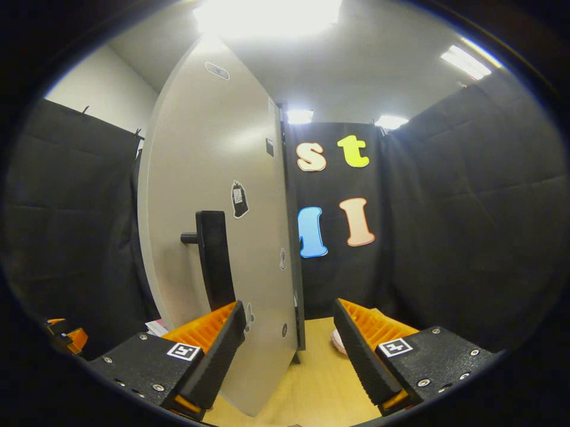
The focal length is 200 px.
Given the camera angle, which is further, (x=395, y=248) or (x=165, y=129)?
(x=395, y=248)

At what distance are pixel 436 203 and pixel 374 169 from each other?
1.549 ft

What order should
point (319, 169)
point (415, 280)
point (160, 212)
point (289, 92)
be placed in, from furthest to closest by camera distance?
1. point (289, 92)
2. point (319, 169)
3. point (415, 280)
4. point (160, 212)

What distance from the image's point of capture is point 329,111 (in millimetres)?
2238

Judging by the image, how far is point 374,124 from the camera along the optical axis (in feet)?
3.824

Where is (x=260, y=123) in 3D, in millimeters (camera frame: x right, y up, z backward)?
(-49, 204, -337)

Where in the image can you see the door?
(214, 226)

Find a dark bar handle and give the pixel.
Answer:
[214, 261]

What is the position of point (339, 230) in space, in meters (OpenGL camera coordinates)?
(0.294, -0.103, -0.993)

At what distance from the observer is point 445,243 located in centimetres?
63.7

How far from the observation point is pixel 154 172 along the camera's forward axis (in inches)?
4.75

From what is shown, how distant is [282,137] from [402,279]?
0.989 meters

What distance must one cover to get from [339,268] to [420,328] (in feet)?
2.092

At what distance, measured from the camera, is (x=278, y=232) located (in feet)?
1.242

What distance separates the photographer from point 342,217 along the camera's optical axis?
39.65 inches

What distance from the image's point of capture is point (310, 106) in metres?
2.238

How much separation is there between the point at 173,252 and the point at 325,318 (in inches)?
40.38

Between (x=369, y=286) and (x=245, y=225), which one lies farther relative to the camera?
(x=369, y=286)

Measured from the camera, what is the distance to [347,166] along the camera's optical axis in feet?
3.547
